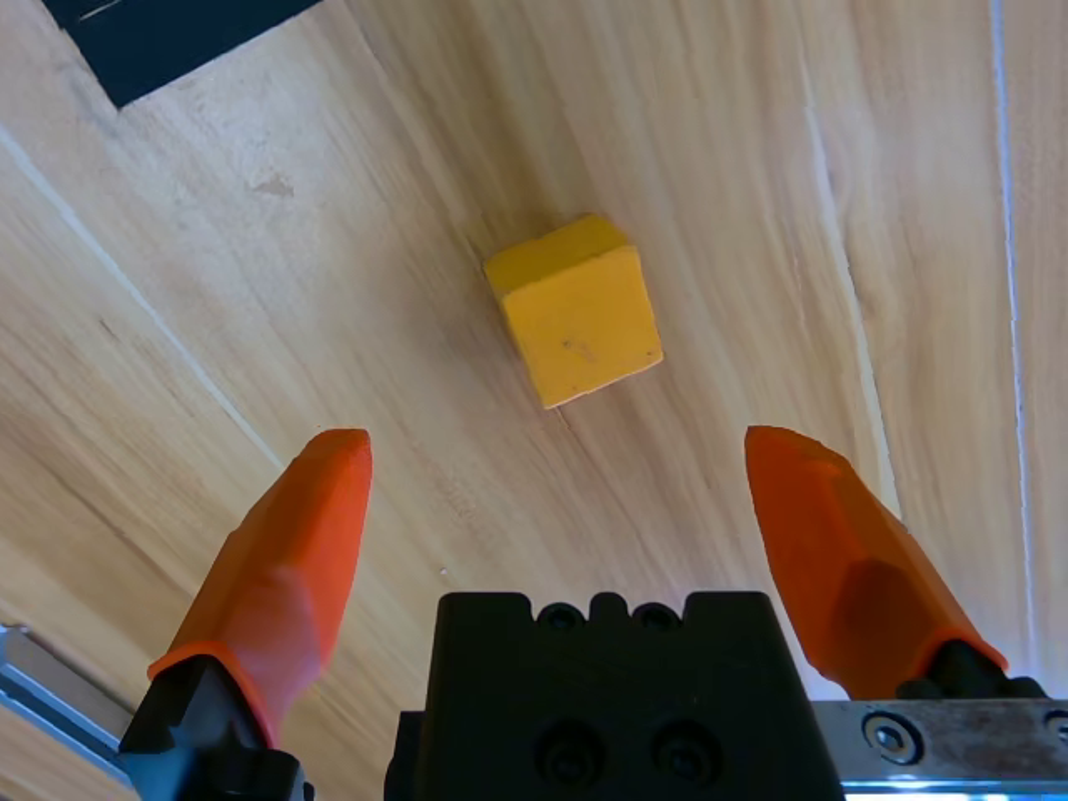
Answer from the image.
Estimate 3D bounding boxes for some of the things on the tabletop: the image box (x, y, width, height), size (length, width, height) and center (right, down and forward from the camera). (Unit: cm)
1. yellow cube: [486, 215, 176, 194], [4.1, 4.1, 3.9], [1.0, -3.0, 20.7] cm

